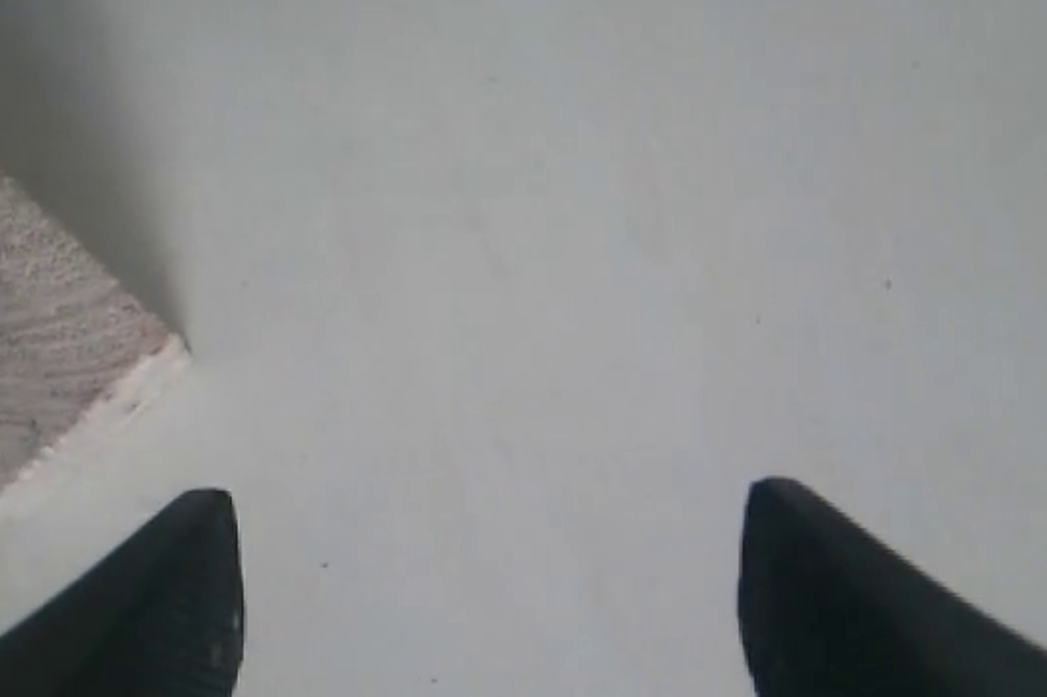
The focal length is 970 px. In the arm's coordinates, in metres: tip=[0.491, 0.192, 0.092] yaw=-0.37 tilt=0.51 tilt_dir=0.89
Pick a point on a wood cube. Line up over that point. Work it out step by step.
Wood cube: pixel (4, 354)
Where the gripper would land: (391, 482)
Offset right in the picture ≈ -0.077 m
Offset up in the picture ≈ 0.026 m
Picture right, in the arm's axes = (cos(yaw), sin(yaw)) = (cos(-0.37), sin(-0.37)) = (0.932, -0.362)
Picture up, in the arm's axes = (-sin(yaw), cos(yaw)) = (0.362, 0.932)
Move = offset right × picture right + offset up × picture up = -0.077 × (0.932, -0.362) + 0.026 × (0.362, 0.932) = (-0.062, 0.052) m
Goal = tip + move = (0.491, 0.192) + (-0.062, 0.052) = (0.429, 0.244) m
Length of the move = √((-0.062)² + 0.052²) = 0.081 m
Lined up already (within 0.02 m)? 0.081 ≥ 0.02, so no
